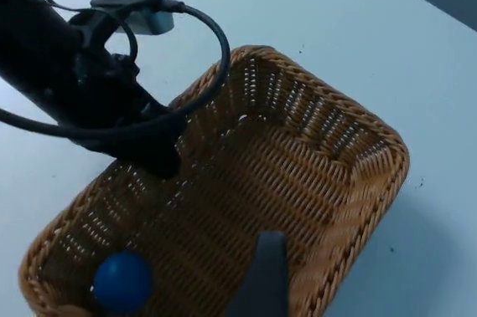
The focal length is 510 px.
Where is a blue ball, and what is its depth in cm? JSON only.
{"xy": [123, 279], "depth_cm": 41.8}
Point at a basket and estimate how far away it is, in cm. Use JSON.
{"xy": [286, 155], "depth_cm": 51.1}
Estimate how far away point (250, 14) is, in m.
0.603
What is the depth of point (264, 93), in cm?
50.9
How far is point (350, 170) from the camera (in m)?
0.506
